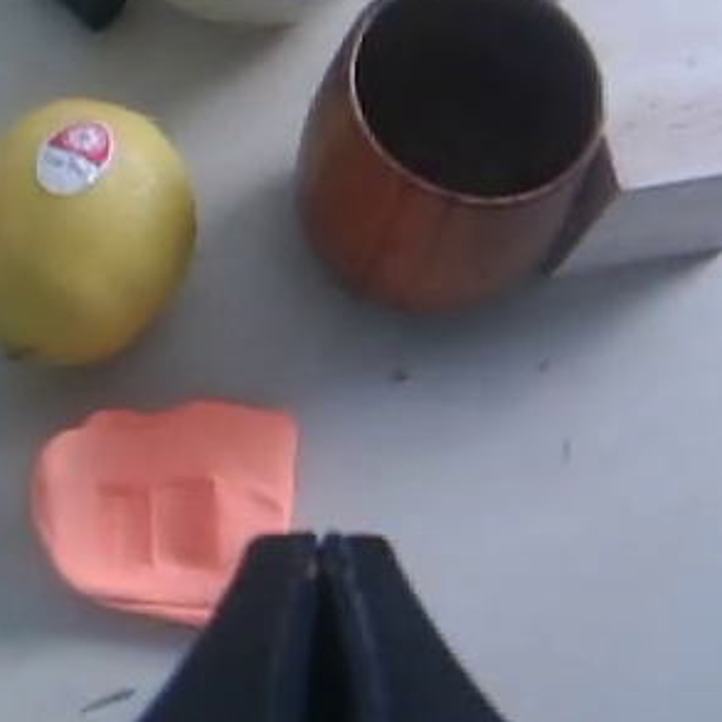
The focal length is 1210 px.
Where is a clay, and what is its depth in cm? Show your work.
Location: (166, 508)
Edge pixels: (34, 481), (286, 527)
Apparent size = sqrt((286 - 34)**2 + (527 - 481)**2) = 256 px
Actual size ~ 6.6 cm
Depth = focal length * actual size / apparent size = 1210 * 6.6 / 256 = 31.2 cm
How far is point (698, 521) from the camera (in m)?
0.347
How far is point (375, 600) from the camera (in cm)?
10.0
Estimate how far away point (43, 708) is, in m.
0.305
